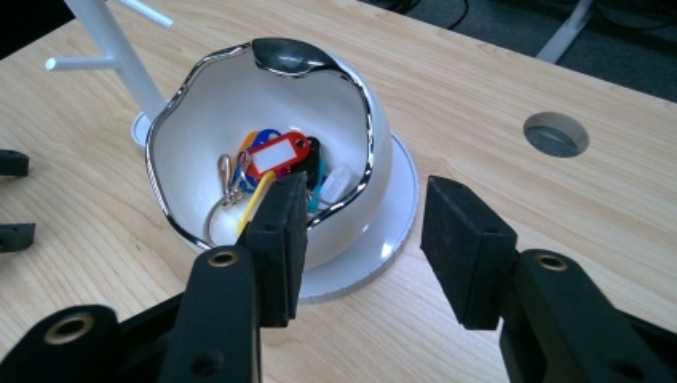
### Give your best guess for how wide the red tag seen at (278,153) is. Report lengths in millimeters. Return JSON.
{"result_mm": 20}

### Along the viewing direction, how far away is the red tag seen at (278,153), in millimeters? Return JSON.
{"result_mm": 237}

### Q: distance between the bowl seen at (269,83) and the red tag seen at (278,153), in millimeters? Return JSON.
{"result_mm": 47}

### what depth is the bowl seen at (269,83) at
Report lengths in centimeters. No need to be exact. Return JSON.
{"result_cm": 23}

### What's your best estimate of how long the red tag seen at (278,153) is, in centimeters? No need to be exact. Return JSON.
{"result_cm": 4}

